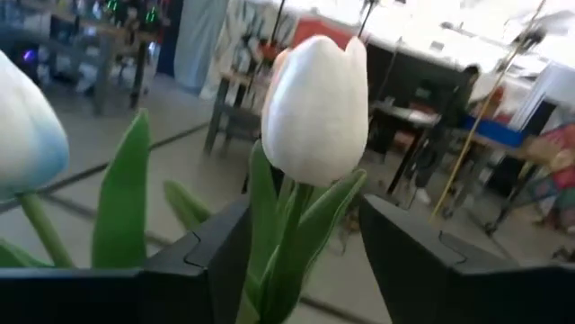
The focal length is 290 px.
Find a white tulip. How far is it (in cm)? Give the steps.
Position in the image: (314, 112)
Opposite edges: (314, 36), (314, 184)
Apparent size = 184 - 36 = 148 px
Real size ~ 5.5 cm
Distance = focal length * real size / apparent size = 290 * 5.5 / 148 = 10.8 cm
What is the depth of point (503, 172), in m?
3.590
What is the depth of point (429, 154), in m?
2.848
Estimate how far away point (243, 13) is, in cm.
465.4
